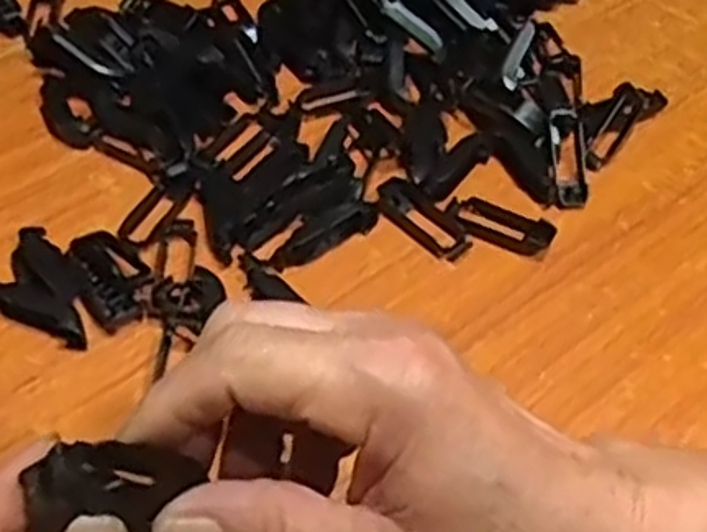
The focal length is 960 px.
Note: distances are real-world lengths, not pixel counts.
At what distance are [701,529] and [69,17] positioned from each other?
1.574 ft

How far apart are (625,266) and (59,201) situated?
286 millimetres

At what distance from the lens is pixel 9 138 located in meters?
0.53

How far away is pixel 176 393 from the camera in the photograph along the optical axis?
0.828 feet

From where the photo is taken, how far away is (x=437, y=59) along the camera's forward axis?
53.5cm

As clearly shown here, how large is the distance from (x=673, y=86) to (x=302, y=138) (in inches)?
8.53

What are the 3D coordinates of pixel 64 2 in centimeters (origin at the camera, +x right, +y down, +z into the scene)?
(-17.7, -16.2, 60.0)

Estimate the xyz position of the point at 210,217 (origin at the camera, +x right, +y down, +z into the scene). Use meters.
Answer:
(-0.070, -0.024, 0.484)

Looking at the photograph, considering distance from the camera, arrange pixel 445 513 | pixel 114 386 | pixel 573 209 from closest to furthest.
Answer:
pixel 445 513, pixel 114 386, pixel 573 209

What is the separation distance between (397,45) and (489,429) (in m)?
0.34

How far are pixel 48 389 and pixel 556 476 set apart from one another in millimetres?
257

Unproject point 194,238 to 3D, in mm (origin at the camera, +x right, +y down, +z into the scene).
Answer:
(-77, -13, 479)

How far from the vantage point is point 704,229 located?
0.48m

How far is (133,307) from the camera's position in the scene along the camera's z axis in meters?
0.45

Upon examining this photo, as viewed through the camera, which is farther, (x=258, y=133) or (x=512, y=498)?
(x=258, y=133)

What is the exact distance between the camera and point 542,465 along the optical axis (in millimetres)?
254

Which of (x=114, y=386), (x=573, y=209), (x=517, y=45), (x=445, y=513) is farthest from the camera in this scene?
(x=517, y=45)

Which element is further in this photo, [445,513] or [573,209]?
[573,209]

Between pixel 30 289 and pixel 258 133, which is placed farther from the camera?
pixel 258 133

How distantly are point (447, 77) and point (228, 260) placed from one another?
0.16 meters

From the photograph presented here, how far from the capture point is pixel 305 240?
1.554ft

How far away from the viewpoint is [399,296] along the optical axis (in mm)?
461

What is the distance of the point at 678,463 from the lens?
0.28 metres
